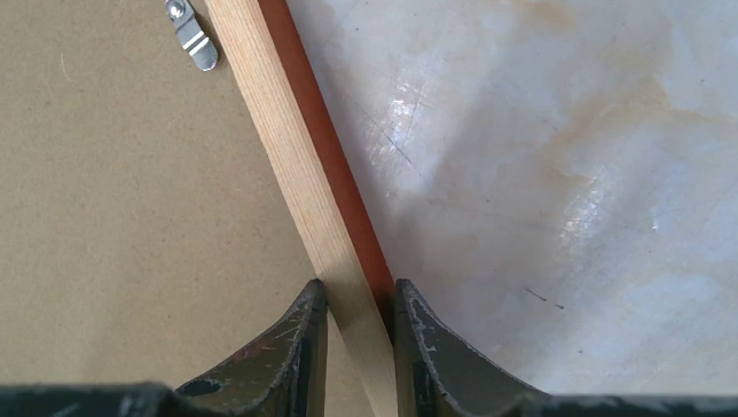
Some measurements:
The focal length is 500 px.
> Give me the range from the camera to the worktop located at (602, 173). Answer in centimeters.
13.0 cm
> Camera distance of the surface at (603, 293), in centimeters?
13.8 cm
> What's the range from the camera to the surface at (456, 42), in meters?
0.131 m
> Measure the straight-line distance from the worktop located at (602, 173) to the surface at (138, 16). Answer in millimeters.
139 mm
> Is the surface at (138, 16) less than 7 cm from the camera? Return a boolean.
False
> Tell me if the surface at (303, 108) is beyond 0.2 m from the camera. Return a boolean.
False
